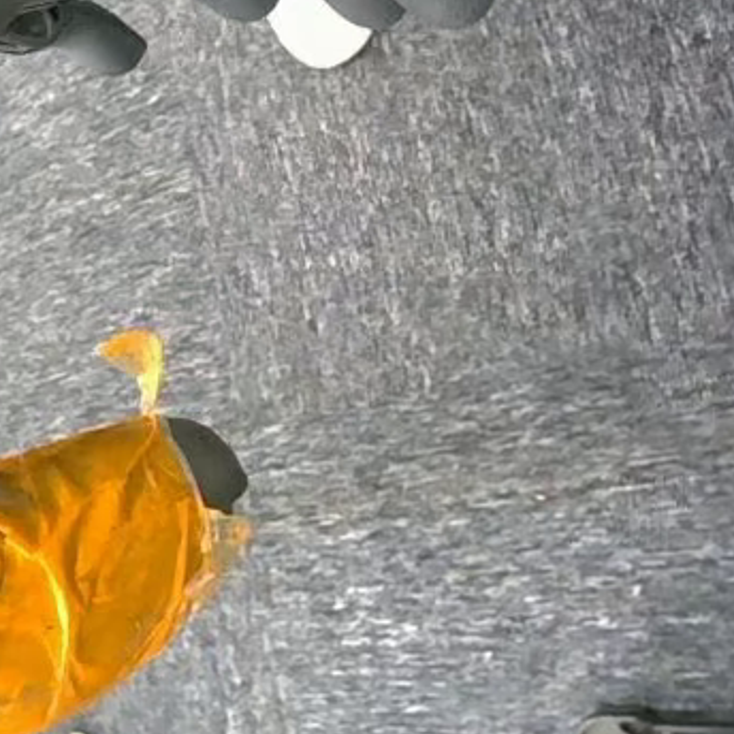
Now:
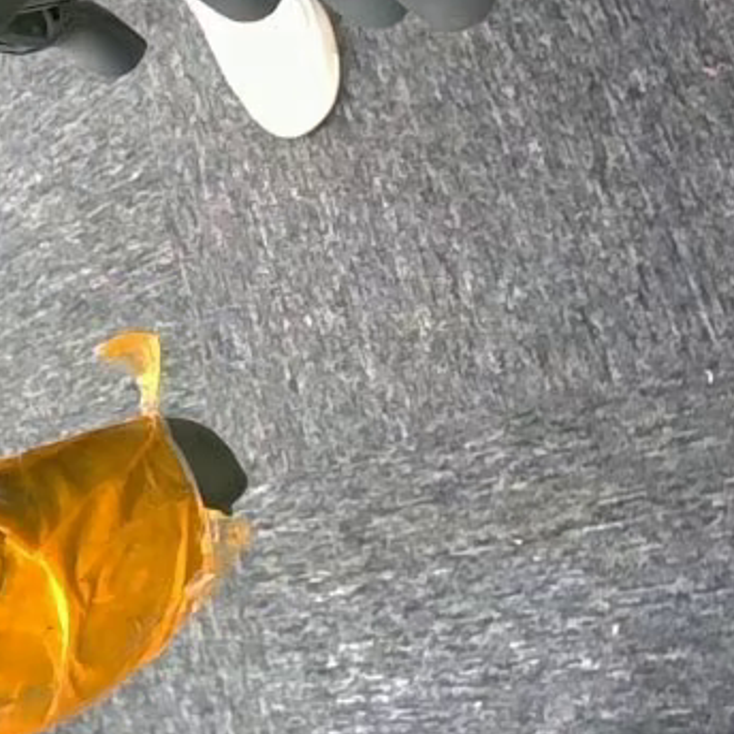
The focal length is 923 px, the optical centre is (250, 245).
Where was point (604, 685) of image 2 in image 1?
[621, 645]
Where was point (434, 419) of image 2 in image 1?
[460, 368]
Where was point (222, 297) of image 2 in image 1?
[242, 231]
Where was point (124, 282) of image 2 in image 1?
[138, 210]
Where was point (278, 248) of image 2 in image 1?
[303, 183]
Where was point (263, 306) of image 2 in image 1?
[285, 242]
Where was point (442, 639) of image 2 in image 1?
[455, 588]
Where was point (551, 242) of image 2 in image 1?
[597, 193]
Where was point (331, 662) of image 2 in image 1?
[339, 604]
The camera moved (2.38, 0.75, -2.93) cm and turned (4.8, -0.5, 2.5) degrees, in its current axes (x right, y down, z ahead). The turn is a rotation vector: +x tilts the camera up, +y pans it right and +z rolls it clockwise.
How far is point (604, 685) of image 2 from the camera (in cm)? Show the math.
Match in image 1: (621, 645)
Lens distortion: small
Without the rotation = (621, 645) rotated by (-4.8, 0.5, -2.5) degrees = (665, 724)
Shift in x = 665 - 604 = 61 px
Pixels from centre = 665 - 250 = 415 px
Depth = (focal length * move right - pixels from centre * move ahead) / shift = (923 * 2.38 - 415 * (-2.93)) / 61 = (2196.74 - (-1215.95)) / 61 = 3412.69 / 61 = 55.9 cm
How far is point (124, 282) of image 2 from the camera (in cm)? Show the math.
Match in image 1: (138, 210)
Lens distortion: small
Without the rotation = (138, 210) rotated by (-4.8, 0.5, -2.5) degrees = (146, 292)
Shift in x = 146 - 124 = 22 px
Pixels from centre = 146 - 250 = -104 px
Depth = (focal length * move right - pixels from centre * move ahead) / shift = (923 * 2.38 - (-104) * (-2.93)) / 22 = (2196.74 - 304.72) / 22 = 1892.02 / 22 = 86.0 cm
